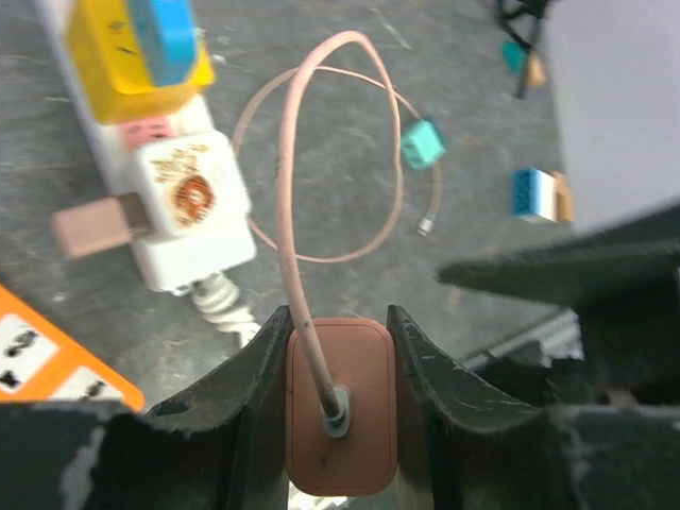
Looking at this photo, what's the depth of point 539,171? 62.9 cm
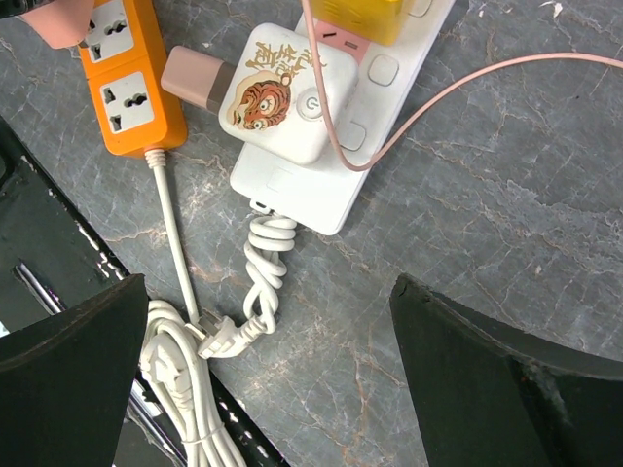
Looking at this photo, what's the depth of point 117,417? 11.4 cm
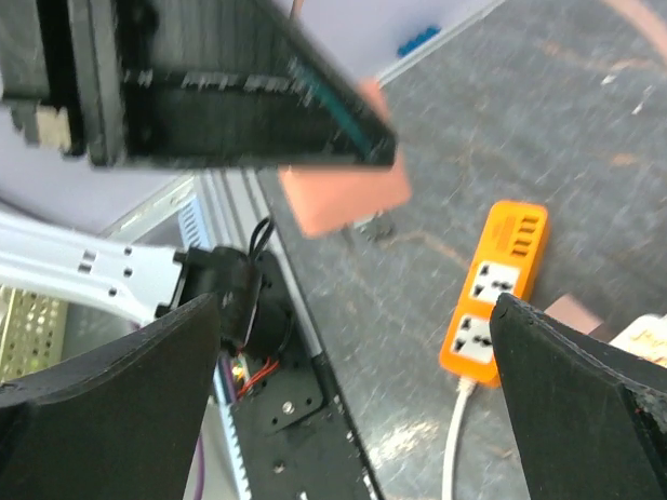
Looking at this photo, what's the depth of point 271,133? 13.8 cm
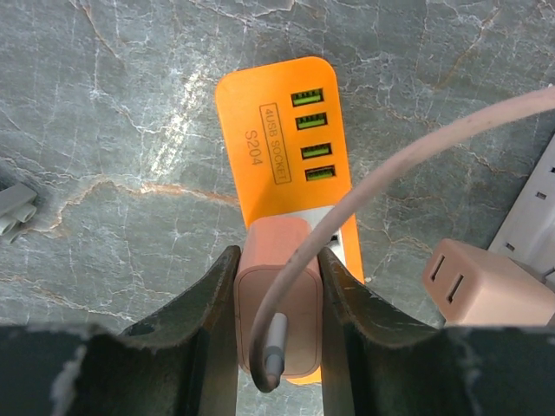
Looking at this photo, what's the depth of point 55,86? 17.4 cm
